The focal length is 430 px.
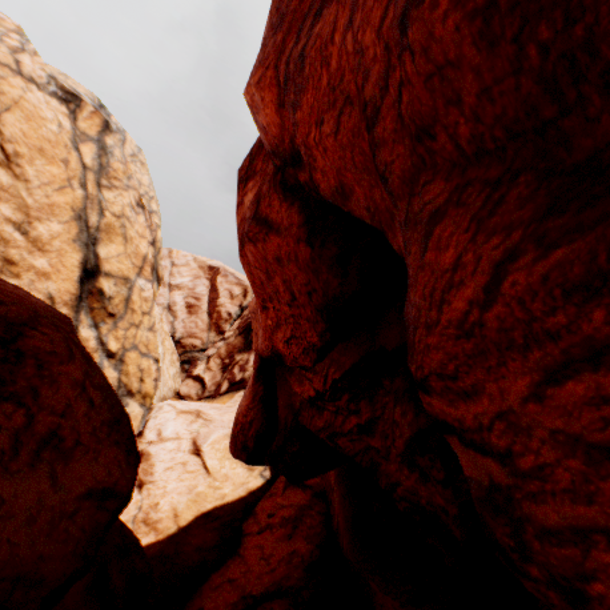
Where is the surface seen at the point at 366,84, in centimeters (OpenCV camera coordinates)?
(44, -153, 318)

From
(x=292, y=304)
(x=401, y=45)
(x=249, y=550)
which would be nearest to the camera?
(x=401, y=45)

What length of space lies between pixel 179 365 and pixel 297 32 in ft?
114

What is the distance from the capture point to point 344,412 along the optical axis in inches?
318

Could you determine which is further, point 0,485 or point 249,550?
point 249,550

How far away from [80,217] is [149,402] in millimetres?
9299

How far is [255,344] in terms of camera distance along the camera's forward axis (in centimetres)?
1128

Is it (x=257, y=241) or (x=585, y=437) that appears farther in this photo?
(x=257, y=241)

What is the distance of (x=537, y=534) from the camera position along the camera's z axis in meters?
2.34

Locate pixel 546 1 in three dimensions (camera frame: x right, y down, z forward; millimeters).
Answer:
(964, -1191, 1815)

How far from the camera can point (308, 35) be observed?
3923 millimetres

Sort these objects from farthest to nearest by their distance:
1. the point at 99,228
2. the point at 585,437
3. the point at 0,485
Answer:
the point at 99,228 > the point at 0,485 > the point at 585,437

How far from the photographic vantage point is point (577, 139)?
2.08 metres

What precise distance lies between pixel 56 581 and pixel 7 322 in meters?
2.68

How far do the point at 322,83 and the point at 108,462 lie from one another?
4.37 metres

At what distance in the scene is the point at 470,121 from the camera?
8.06 ft

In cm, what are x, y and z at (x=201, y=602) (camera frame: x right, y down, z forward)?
(-394, 1137, 1520)

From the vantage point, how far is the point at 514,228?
2279 millimetres

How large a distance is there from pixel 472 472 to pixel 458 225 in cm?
182

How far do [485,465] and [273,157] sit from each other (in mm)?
4298

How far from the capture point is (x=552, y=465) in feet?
7.42

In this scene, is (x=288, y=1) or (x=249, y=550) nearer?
(x=288, y=1)

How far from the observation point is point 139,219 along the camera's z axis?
23328 mm
